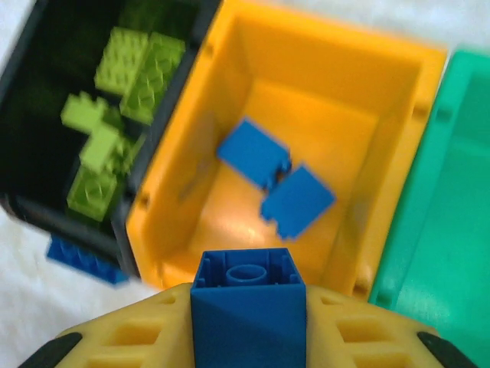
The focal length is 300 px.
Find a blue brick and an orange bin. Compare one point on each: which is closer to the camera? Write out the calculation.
Blue brick: at (80, 257), depth ~ 22.2 cm
Orange bin: at (329, 85), depth ~ 19.9 cm
Comparison: 19.9 < 22.2
Closer: orange bin
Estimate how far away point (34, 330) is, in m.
0.244
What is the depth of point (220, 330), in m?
0.078
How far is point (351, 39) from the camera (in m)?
0.152
